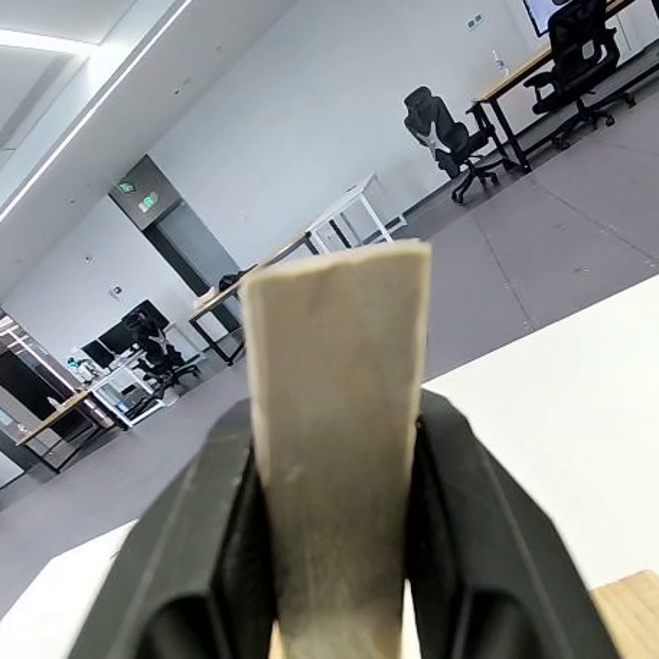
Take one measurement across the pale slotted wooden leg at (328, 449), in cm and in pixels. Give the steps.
Actual size ≈ 2.3 cm
Edge pixels: (255, 449), (411, 449)
Size in pixels = 411 − 255 = 156 px
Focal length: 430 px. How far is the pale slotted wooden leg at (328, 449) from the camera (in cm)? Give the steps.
Depth = focal length × actual size / size in pixels = 430 × 2.3 / 156 = 6.3 cm
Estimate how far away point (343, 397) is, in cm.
6.2
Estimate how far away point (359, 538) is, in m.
0.069
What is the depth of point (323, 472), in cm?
6.4
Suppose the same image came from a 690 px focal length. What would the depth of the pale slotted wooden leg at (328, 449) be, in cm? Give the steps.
Depth = focal length × actual size / size in pixels = 690 × 2.3 / 156 = 10.2 cm
